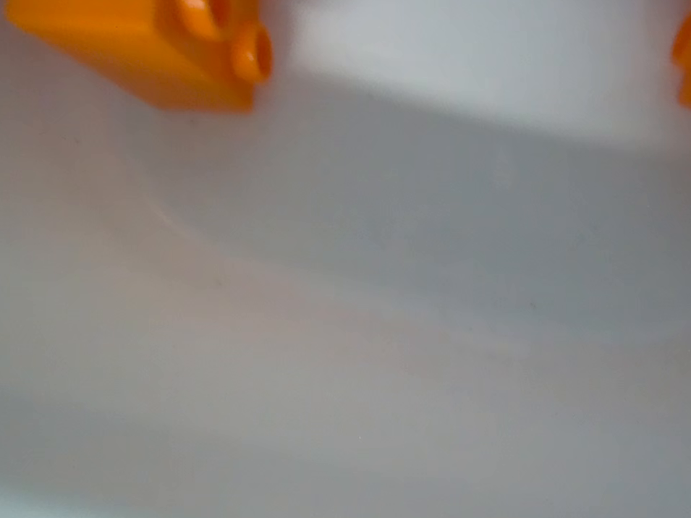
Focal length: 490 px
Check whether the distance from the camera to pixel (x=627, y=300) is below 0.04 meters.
no
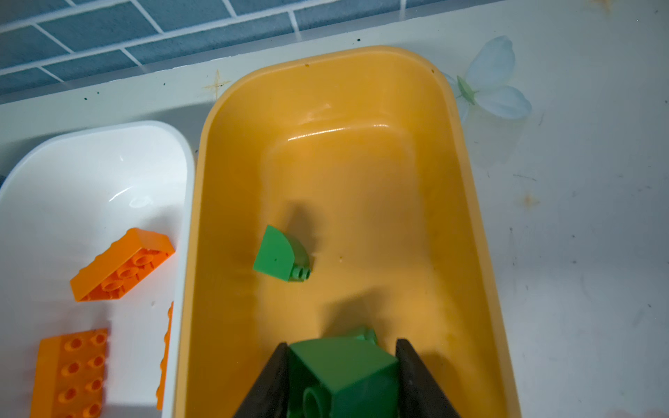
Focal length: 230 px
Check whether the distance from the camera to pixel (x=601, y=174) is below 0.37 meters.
yes
